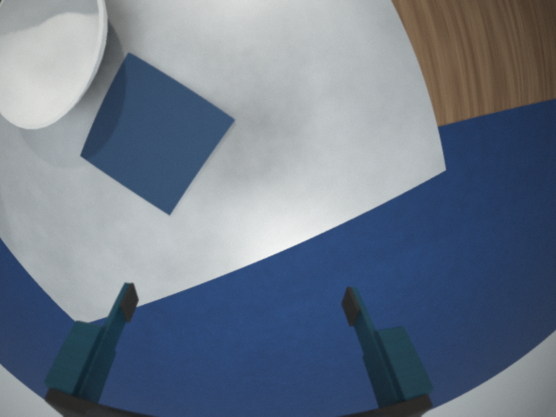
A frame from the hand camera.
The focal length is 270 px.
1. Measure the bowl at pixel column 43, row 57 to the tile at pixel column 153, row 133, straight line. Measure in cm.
Looks like 11.6 centimeters.
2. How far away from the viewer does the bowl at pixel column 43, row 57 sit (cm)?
I'd say 11.7 centimeters.
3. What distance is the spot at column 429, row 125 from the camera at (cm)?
17.6 centimeters.
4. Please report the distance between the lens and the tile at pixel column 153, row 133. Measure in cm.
The depth is 15.9 centimeters.
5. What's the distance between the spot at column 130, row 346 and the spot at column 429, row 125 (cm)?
That's roughly 182.2 centimeters.
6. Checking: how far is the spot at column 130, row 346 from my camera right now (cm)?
About 134.1 centimeters from the camera.
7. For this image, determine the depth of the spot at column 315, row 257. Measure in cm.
It's 109.0 centimeters away.
